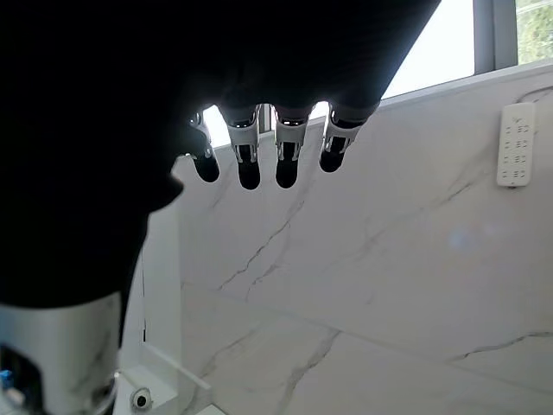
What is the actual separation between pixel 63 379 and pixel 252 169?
5.73 inches

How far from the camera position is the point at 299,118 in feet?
0.33

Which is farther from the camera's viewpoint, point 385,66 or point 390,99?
point 390,99

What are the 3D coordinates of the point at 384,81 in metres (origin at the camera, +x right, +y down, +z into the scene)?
(0.030, -0.035, 0.068)

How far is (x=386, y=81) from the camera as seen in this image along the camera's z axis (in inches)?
2.73

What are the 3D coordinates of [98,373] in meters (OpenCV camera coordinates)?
(-0.035, 0.032, 0.057)

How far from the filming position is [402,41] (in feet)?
0.18

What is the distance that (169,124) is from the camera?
0.162 ft

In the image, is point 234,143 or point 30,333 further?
point 234,143

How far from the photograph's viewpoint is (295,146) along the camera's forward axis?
0.515 feet

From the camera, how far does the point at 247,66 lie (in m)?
0.05

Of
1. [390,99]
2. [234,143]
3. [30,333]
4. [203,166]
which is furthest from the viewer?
[390,99]

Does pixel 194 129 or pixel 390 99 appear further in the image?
pixel 390 99

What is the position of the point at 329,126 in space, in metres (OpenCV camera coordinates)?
(0.033, -0.047, 0.135)

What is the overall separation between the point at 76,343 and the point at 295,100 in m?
0.07

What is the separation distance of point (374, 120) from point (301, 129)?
81.8cm

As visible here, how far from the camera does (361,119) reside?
10.1 cm

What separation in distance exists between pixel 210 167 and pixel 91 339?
0.481 feet

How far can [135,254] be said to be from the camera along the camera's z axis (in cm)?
6.5

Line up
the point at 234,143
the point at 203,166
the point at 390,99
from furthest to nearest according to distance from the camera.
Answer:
the point at 390,99 > the point at 203,166 > the point at 234,143

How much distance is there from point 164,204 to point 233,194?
3.764ft

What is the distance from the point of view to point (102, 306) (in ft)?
0.18

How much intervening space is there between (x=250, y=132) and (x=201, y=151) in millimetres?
34
